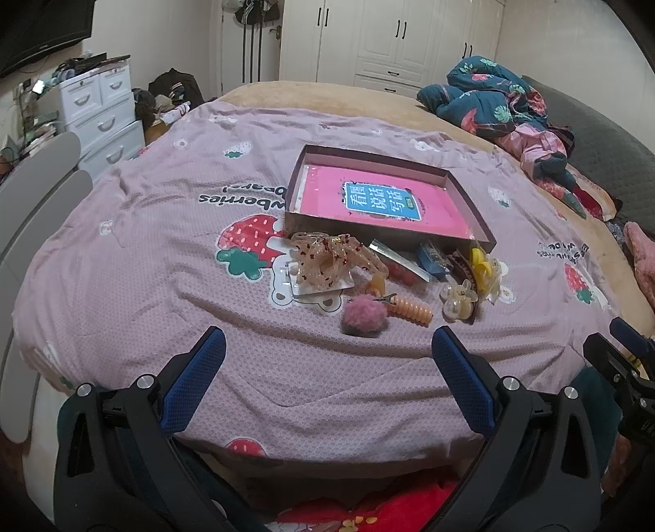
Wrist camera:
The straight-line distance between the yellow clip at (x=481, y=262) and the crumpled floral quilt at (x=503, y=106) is 118.7cm.
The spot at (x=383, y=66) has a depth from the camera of 201.2cm.
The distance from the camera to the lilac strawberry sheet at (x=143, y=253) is 25.7cm.
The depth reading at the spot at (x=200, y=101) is 167.5cm.
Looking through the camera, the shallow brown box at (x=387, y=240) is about 30.8cm away.
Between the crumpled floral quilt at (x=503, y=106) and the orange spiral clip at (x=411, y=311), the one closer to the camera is the orange spiral clip.
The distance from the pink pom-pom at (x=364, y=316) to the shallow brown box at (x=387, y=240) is 12.5cm.
